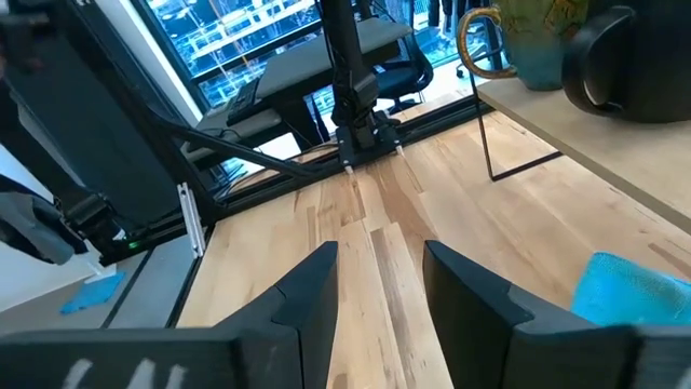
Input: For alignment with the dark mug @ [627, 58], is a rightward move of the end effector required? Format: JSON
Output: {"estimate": true}
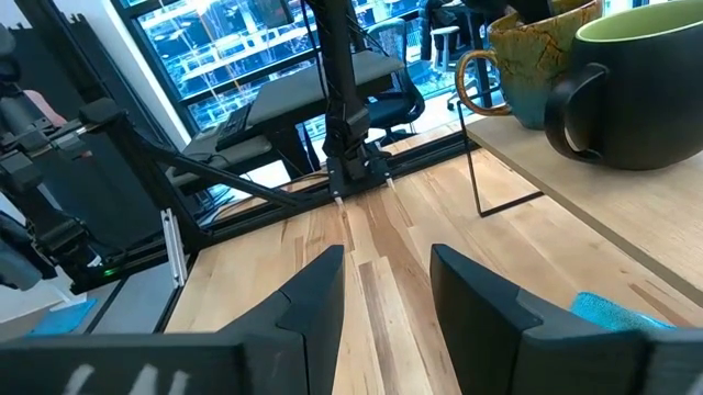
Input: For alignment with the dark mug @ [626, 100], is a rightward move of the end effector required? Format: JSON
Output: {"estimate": true}
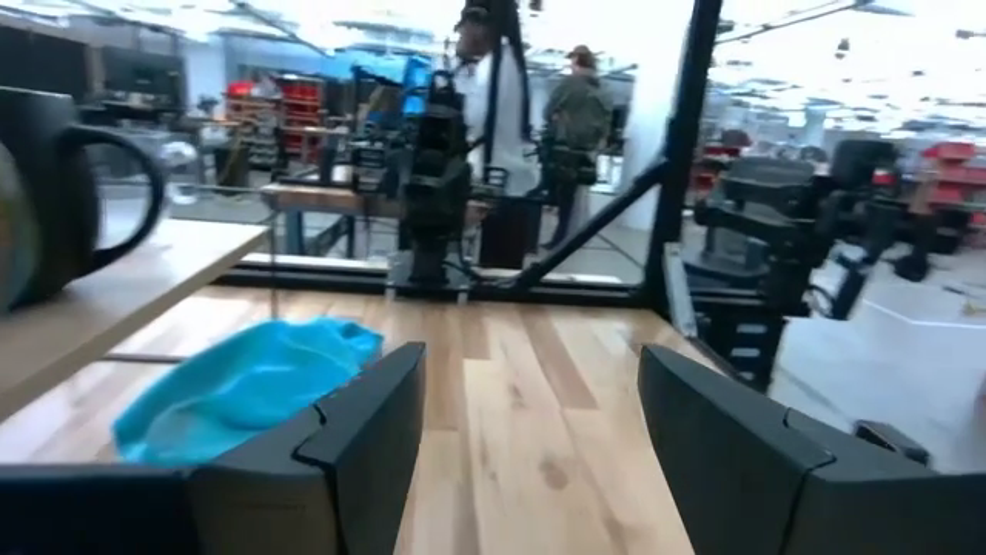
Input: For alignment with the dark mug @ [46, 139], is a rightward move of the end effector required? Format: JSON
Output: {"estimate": false}
